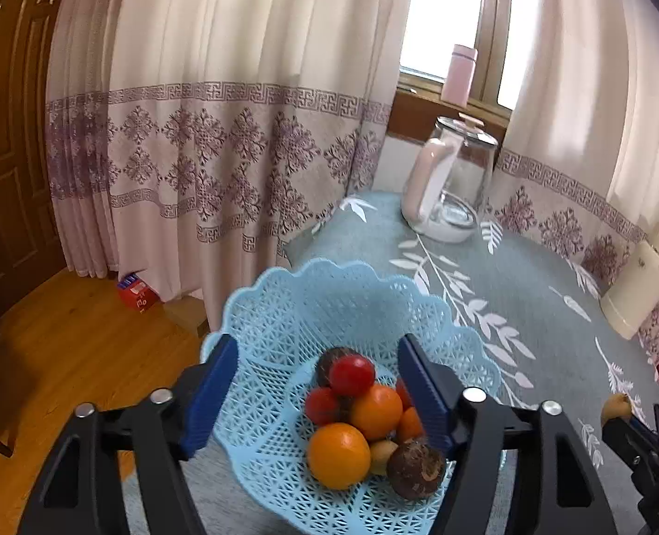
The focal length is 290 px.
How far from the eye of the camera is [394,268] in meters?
0.354

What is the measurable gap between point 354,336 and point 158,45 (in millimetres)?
1003

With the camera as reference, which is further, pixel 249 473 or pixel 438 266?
pixel 438 266

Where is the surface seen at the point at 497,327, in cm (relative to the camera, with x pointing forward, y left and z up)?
(30.7, -21.0, -7.4)

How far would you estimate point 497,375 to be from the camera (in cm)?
19.0

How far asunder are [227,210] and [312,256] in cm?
53.1

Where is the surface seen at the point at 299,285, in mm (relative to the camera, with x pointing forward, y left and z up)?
(230, 24, -14)

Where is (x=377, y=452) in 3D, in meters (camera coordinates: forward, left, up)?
(0.153, -0.032, -0.118)

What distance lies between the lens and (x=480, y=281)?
375 millimetres

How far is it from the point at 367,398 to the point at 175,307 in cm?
111.2

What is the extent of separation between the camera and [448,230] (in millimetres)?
442

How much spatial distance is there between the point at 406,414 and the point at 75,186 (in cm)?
139.0

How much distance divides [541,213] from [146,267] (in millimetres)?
1442

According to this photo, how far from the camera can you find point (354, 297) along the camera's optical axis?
0.253 meters

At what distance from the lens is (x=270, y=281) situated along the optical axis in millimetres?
209

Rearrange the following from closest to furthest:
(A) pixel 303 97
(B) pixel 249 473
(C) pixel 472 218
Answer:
(B) pixel 249 473, (C) pixel 472 218, (A) pixel 303 97

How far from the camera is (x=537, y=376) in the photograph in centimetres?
25.2

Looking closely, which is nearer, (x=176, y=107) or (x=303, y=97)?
(x=303, y=97)

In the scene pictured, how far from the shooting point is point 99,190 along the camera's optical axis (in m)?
0.915

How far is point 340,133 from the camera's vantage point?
584mm

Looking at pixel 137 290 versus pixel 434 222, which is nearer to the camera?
pixel 434 222

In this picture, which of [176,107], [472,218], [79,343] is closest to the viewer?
[472,218]

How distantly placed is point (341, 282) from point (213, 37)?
66.4 cm
